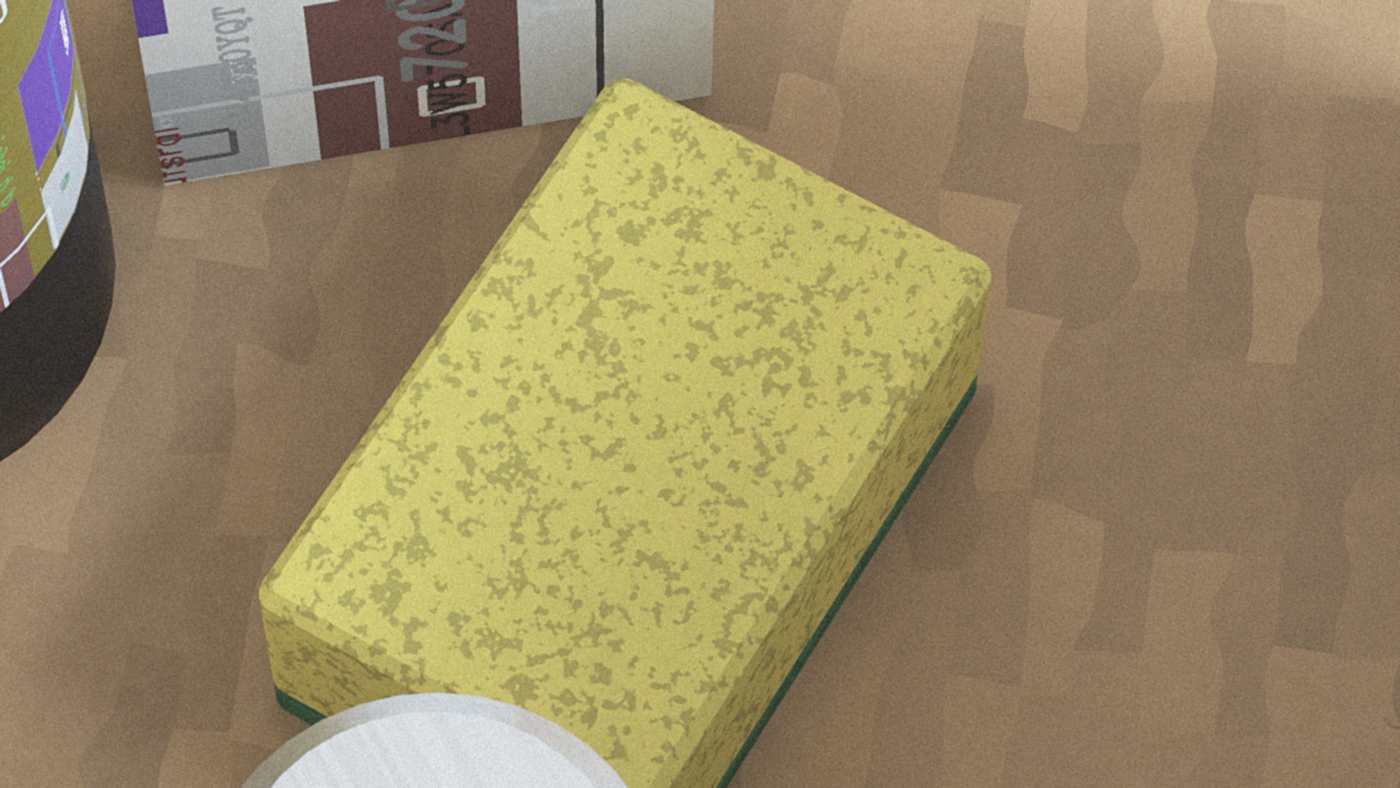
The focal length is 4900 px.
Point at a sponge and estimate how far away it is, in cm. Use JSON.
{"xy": [638, 451], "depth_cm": 67.5}
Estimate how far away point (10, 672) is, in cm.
70.1
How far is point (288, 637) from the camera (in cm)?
67.1
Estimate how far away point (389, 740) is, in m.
0.552
